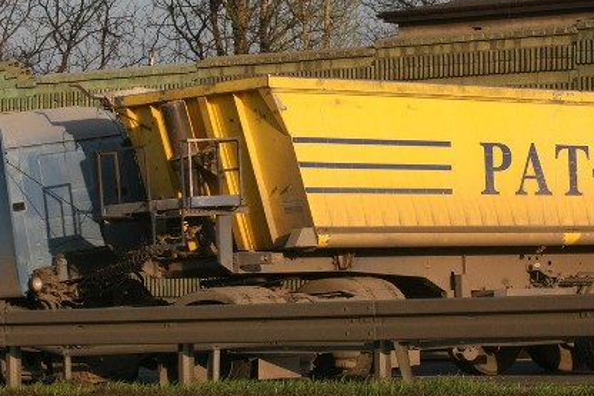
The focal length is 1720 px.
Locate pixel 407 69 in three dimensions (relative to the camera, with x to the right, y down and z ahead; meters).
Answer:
(1.76, -2.05, 27.36)

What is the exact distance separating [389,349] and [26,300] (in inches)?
197

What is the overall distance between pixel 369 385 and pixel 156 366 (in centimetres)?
402

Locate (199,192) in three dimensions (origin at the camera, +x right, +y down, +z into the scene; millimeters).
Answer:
(-979, -57, 17244)

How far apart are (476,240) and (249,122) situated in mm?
2786

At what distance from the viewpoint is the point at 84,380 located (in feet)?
57.9

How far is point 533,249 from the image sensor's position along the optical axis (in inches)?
730

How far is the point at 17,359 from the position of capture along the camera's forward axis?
16980 millimetres

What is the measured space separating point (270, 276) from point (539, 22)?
2718cm

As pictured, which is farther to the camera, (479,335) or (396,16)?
(396,16)

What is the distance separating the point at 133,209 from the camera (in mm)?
17689

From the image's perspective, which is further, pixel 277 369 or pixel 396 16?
pixel 396 16

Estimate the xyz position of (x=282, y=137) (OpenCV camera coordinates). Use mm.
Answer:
(-144, -577, 16559)

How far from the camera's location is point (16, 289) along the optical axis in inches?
722

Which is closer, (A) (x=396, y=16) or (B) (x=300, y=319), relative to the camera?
(B) (x=300, y=319)

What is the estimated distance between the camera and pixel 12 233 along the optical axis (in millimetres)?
18344

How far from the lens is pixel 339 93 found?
16.9 metres

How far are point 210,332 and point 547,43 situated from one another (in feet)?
40.3

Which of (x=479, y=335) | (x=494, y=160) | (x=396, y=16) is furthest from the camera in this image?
(x=396, y=16)

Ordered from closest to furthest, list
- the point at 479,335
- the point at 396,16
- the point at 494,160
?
the point at 479,335, the point at 494,160, the point at 396,16

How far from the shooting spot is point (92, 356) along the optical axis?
17788 millimetres

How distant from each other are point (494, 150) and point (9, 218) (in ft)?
17.1

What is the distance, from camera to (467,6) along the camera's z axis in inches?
1750
